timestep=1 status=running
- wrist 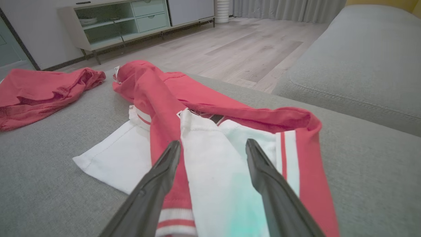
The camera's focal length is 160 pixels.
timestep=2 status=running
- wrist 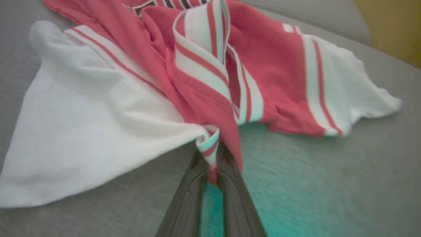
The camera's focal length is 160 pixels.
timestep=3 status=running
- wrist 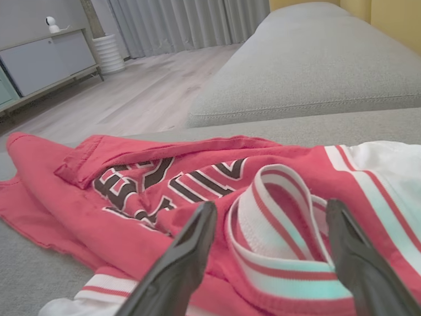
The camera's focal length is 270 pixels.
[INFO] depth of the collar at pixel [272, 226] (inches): 5.1
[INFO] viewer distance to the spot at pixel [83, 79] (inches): 130.5
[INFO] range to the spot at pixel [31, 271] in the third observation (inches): 8.3
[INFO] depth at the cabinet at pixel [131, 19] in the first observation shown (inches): 65.7
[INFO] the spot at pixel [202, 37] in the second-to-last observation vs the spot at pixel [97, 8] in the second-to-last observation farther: spot at pixel [97, 8] in the second-to-last observation
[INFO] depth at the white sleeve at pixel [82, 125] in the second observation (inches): 3.8
